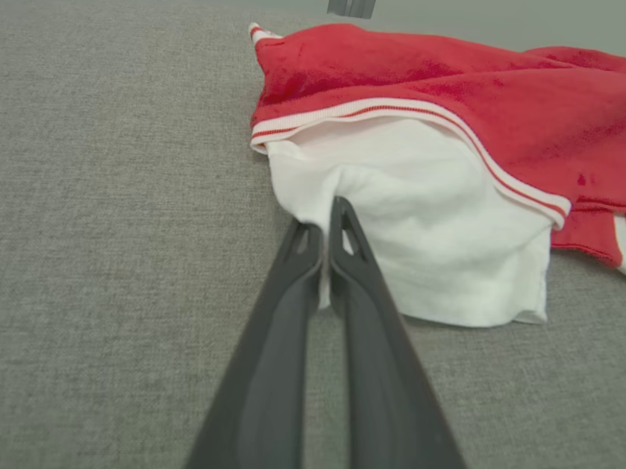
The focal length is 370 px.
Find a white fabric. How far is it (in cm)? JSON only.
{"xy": [457, 238], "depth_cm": 13.8}
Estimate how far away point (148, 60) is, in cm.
21.5
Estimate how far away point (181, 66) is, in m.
0.215
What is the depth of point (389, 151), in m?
0.145
